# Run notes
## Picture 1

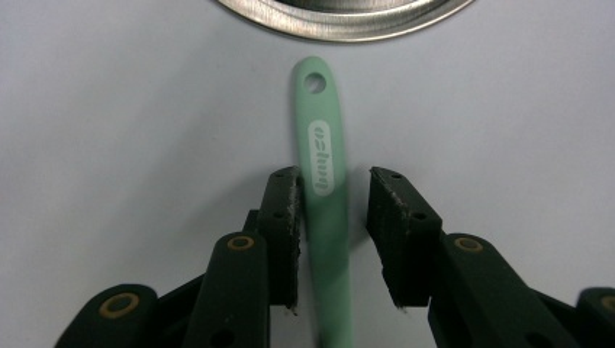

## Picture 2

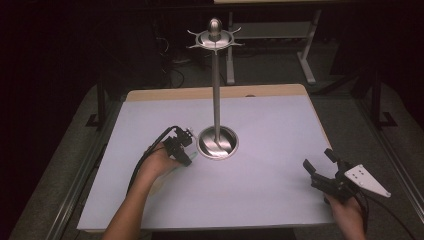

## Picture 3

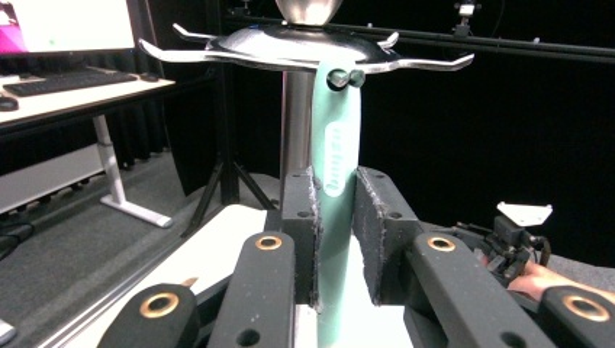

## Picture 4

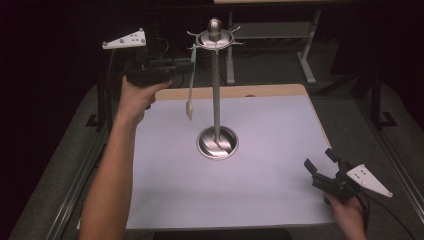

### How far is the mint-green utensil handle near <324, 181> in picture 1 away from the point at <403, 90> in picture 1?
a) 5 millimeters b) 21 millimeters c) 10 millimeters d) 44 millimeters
d

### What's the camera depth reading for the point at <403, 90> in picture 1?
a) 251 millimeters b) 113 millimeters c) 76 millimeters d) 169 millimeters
b

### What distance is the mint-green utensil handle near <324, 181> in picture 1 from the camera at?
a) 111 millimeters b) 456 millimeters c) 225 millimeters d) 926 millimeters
a

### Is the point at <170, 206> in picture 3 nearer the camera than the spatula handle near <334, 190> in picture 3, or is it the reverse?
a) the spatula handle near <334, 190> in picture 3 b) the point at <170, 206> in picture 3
a

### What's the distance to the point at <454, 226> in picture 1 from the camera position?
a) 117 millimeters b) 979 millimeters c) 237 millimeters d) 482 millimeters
a

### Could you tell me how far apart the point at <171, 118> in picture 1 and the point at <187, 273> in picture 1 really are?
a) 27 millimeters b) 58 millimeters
b

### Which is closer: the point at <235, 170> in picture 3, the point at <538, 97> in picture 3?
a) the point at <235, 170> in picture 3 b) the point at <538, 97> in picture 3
b

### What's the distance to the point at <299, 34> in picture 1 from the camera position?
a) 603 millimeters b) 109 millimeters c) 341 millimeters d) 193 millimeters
b

